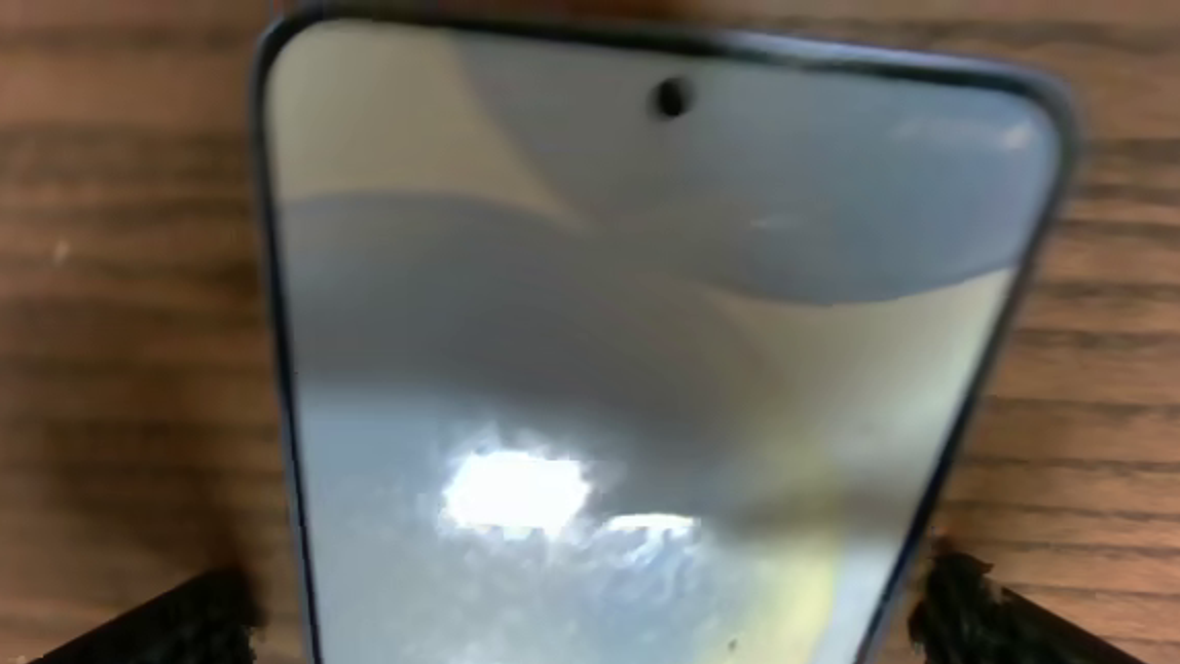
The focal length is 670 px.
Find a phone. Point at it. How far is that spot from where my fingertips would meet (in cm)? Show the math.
Where the fingertips would meet: at (564, 607), depth ~ 9.5 cm
Phone: at (648, 249), depth ~ 7.3 cm
Ahead = object depth - fingertip depth = 7.3 - 9.5 = -2.2 cm
Right of the fingertips ~ 0.9 cm
Down from the fingertips ~ -4.7 cm
Total distance = sqrt(ahead**2 + right**2 + down**2) = sqrt((-2.2)**2 + 0.9**2 + (-4.7)**2) = 5.3 cm
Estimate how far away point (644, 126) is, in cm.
6.7
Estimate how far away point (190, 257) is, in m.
0.074
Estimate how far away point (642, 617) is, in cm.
9.5
